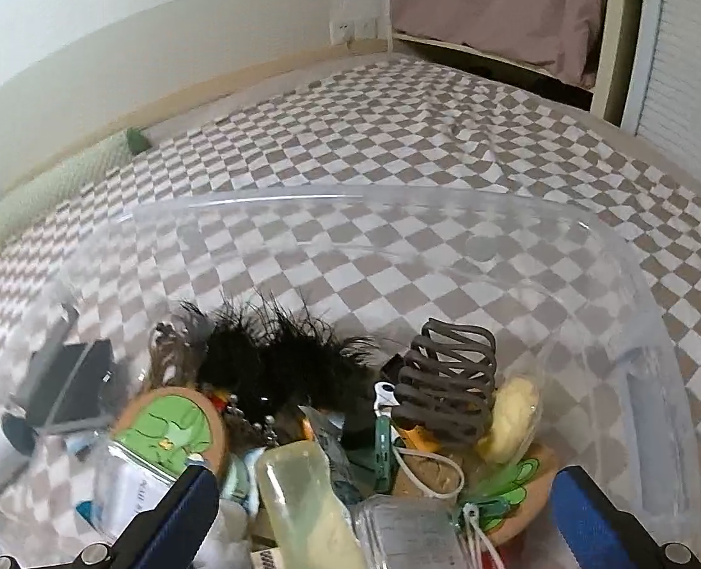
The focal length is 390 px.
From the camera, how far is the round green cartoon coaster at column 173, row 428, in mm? Estimated at 239 mm.
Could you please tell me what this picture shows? It shows a clear plastic bin full of assorted small items, resting on a checkered cloth, with the dark tips of a gripper at the bottom edge.
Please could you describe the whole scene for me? A transparent bin holding a jumble of small objects sits on a brown and white checkered cloth, and two dark gripper tips reach in from the bottom of the view. Behind it, the cloth stretches back towards a pale wall with an outlet. A pinkish-brown fabric hangs in the background near a white slatted panel.
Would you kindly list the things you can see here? I can see a clear bin, a fluffy black item, a dark coiled object, a round piece with a green design, a translucent yellowish container, white cord loops, a checkered cloth and gripper tips.
